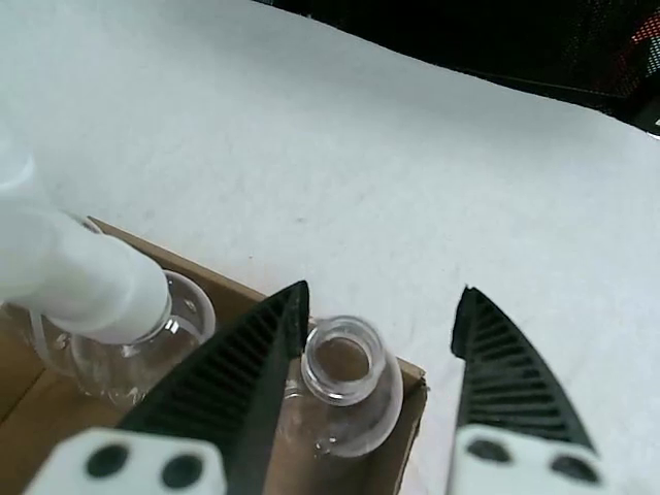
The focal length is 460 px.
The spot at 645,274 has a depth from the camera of 28.8 cm.
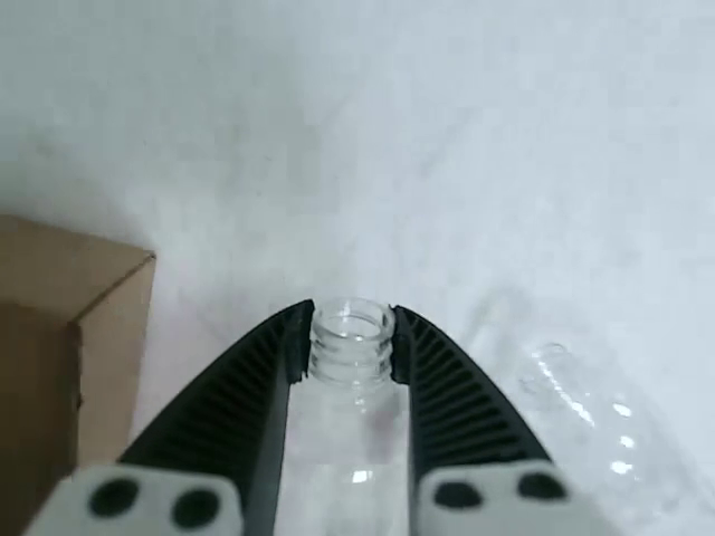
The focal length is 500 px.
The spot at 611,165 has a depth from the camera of 15.3 cm.
